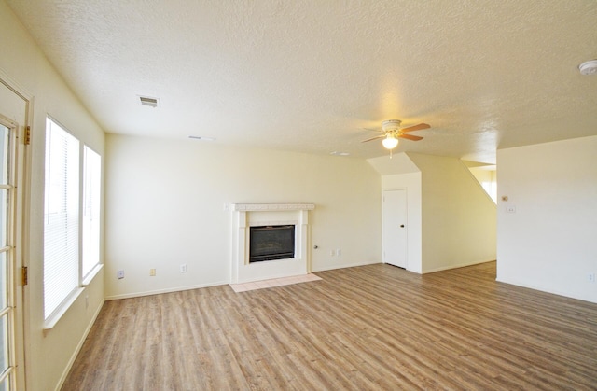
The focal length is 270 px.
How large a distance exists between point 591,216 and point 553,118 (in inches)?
83.9

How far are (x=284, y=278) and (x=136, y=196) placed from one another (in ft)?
9.65

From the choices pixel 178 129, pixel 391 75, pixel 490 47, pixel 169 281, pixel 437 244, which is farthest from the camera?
pixel 437 244

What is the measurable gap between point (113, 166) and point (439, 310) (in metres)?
5.21

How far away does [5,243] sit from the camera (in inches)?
57.9

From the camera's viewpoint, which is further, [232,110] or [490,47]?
[232,110]

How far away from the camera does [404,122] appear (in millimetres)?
3305

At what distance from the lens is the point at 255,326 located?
10.9 feet

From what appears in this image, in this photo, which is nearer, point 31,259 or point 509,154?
point 31,259

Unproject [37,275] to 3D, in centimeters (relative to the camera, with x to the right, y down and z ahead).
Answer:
(-174, 54, 182)

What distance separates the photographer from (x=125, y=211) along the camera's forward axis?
4199 millimetres

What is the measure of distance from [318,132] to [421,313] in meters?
2.87

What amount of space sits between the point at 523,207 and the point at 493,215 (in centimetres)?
217

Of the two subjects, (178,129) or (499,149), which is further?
(499,149)

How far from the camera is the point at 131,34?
1.61 meters

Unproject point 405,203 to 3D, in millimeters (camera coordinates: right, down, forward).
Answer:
(2375, 187, 6055)

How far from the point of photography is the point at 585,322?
343 centimetres

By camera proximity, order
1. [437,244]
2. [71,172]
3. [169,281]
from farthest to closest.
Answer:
[437,244], [169,281], [71,172]

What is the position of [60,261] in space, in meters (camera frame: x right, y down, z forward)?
(-2.02, 0.56, 2.31)

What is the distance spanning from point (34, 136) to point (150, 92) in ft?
3.31

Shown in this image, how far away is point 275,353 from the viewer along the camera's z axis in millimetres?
2742

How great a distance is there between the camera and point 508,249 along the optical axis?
5.04m

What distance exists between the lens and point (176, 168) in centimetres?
455
